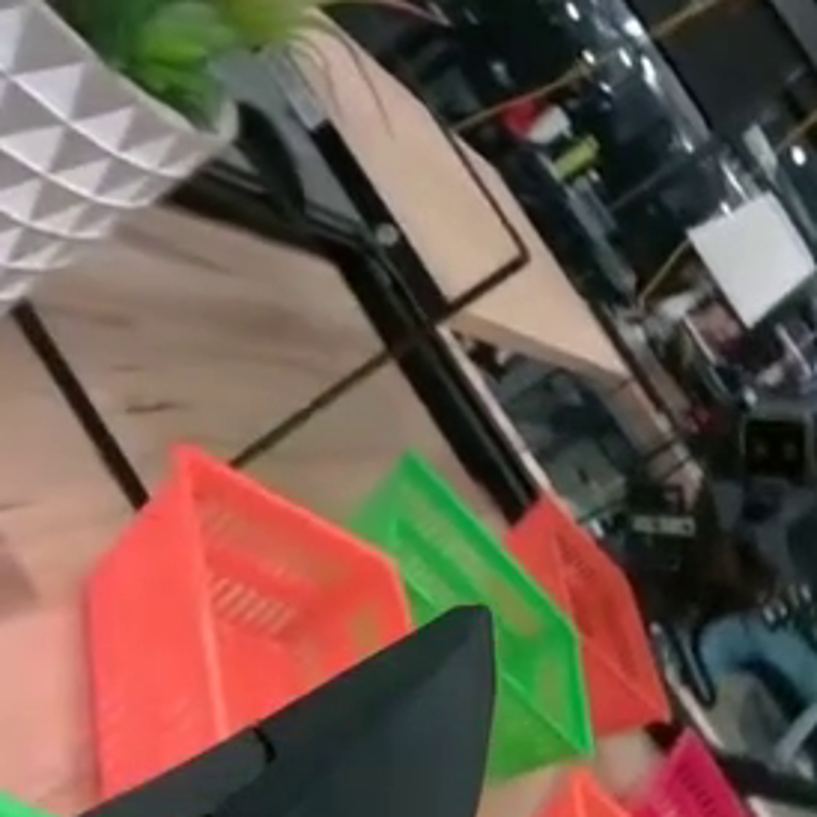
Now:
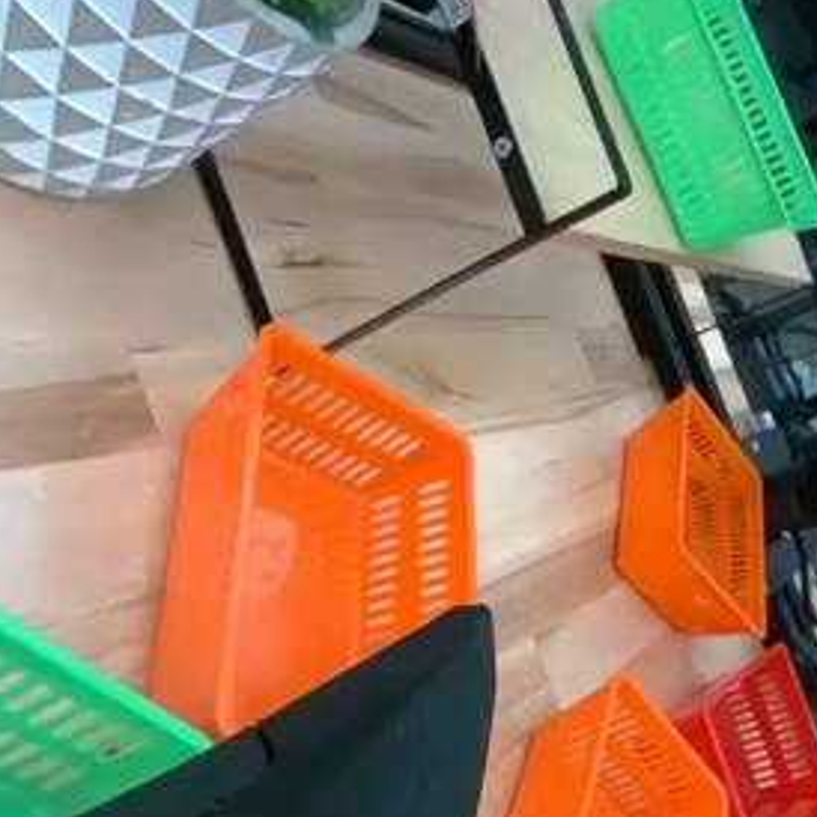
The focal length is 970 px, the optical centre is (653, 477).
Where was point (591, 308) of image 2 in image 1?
[417, 439]
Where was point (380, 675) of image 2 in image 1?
on the gripper
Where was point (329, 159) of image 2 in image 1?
[144, 304]
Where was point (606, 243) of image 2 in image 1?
[488, 328]
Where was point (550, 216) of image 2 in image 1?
[450, 295]
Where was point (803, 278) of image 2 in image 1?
[621, 375]
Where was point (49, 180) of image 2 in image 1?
out of view
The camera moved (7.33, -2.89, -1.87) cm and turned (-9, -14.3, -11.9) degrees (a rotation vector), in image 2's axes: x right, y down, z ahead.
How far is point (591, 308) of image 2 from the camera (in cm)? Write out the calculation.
In image 1: (417, 439)
Lens distortion: small
Corrected for the turn = (417, 439) rotated by (9, 14.3, 11.9) degrees = (689, 265)
Disparity in x = 689 - 591 = 98 px
Pixels from centre = 689 - 653 = 36 px
Depth = (focal length × move right - pixels from centre × move ahead) / disparity = (970 × 7.33 - 36 × (-1.87)) / 98 = (7110.1 - (-67.32)) / 98 = 7177.42 / 98 = 73.2 cm
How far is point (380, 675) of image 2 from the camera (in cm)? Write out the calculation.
In image 1: it moves with the camera, so can't triangulate
Depth by eye ≈ 8.5 cm
